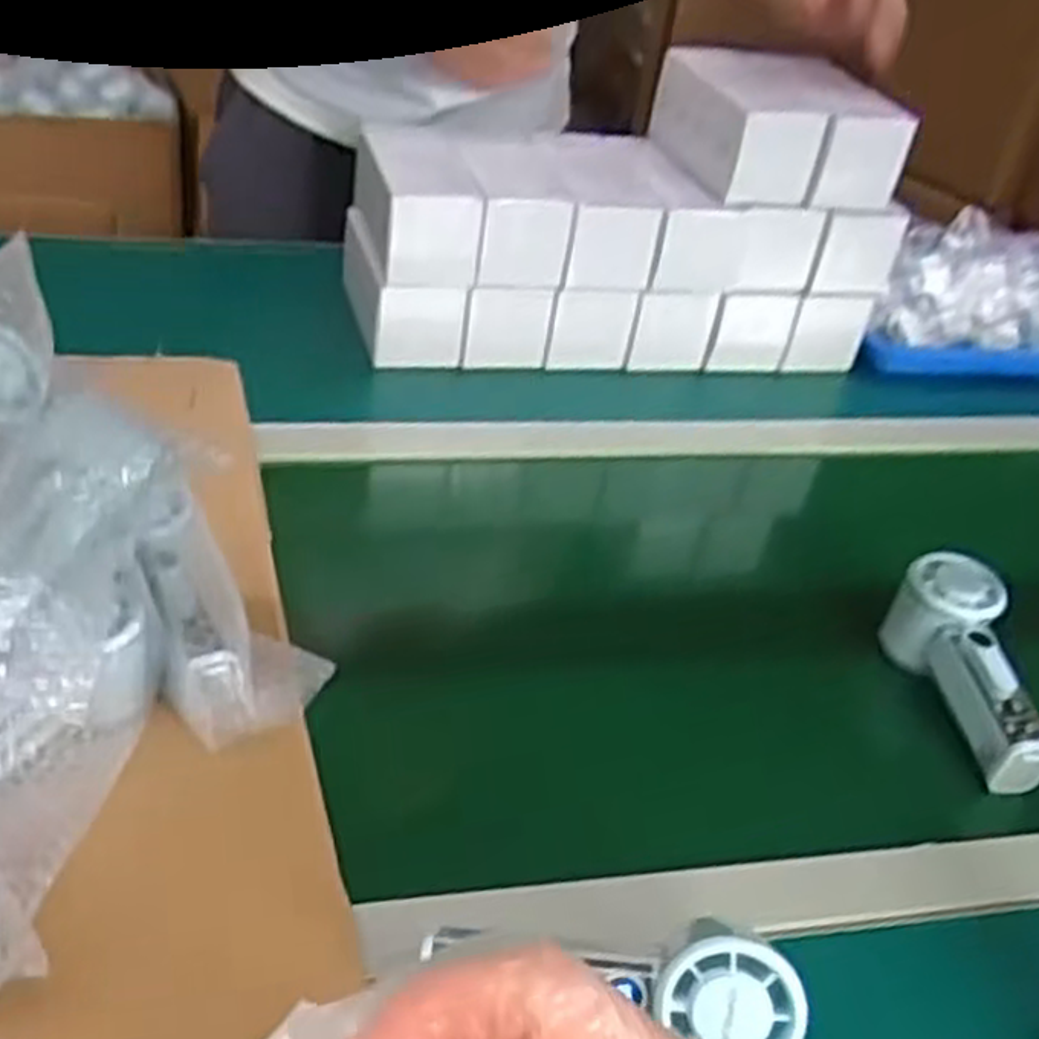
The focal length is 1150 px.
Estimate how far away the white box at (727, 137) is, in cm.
95.1
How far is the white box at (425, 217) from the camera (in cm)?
92.5
